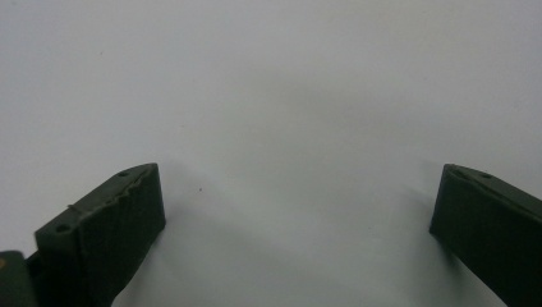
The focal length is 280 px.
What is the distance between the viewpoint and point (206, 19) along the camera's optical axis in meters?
0.170

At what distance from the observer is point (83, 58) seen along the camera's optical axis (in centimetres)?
16.3

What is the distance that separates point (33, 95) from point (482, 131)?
0.797ft

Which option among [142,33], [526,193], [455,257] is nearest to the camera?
[526,193]

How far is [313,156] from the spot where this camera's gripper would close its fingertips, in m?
0.029

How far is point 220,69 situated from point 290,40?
0.045 meters

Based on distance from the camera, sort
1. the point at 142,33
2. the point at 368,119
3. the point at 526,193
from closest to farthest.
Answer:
1. the point at 526,193
2. the point at 368,119
3. the point at 142,33

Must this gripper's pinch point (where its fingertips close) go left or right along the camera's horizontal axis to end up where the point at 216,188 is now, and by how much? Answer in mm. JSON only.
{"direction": "left", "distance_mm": 35}

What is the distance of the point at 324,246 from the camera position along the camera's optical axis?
12.4 centimetres

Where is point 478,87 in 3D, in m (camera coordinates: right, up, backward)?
(0.113, 0.036, -0.149)

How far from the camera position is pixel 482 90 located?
0.149 m

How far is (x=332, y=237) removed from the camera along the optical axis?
0.125 m

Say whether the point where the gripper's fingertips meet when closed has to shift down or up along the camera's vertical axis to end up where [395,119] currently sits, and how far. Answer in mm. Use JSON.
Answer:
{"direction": "up", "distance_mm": 24}

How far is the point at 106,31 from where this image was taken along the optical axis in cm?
16.9

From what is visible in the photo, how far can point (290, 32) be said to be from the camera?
6.49 inches

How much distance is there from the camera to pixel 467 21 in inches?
6.49

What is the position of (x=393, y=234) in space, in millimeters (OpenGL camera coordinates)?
(55, -37, -125)

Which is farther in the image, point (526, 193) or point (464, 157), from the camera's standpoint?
point (464, 157)

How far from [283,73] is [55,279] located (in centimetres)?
13.1

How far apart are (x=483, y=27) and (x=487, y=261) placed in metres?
0.151

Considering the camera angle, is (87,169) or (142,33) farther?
(142,33)

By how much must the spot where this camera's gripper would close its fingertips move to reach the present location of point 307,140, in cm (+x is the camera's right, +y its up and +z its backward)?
(1.0, 1.3, -2.9)

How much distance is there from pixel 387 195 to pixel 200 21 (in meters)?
0.146

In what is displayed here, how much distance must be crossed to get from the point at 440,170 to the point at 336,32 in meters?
0.096

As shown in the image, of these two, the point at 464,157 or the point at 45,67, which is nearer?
the point at 464,157

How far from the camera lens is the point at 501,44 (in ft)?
0.520

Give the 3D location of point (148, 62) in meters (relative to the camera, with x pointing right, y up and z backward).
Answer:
(-0.071, 0.053, -0.161)
